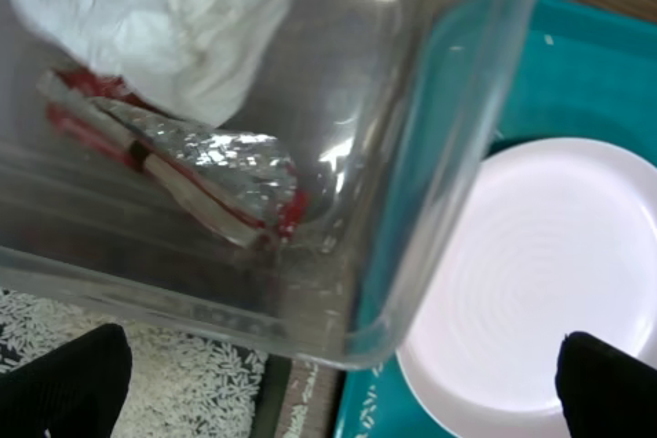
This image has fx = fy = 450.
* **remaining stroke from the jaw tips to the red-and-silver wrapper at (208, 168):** 0.126 metres
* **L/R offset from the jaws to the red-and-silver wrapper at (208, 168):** Left: 0.065 metres
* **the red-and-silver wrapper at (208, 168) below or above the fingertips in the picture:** Above
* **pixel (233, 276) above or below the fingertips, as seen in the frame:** Above
